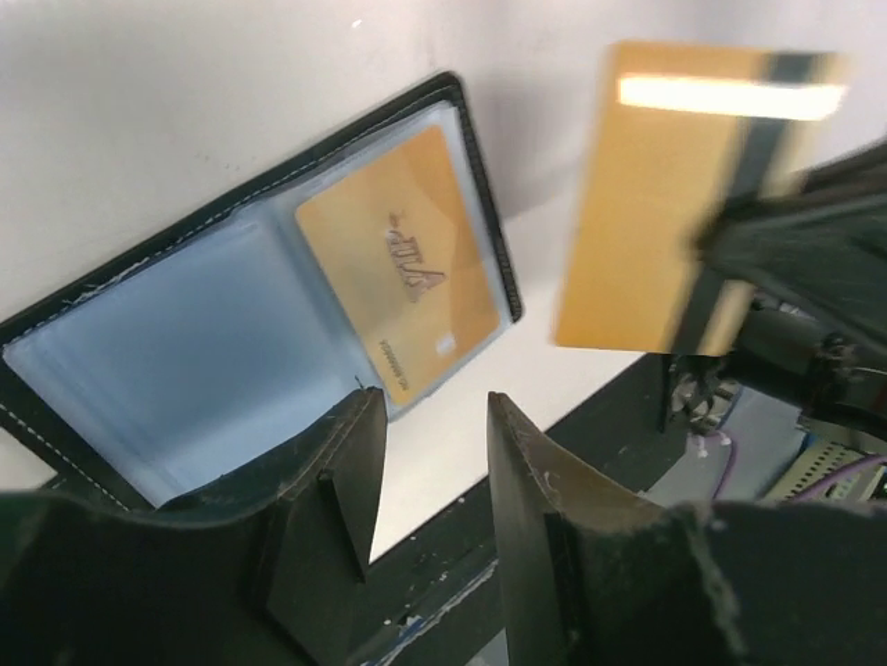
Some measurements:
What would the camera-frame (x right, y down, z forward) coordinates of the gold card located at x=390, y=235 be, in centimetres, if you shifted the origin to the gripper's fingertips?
(-1.4, -4.8, 2.0)
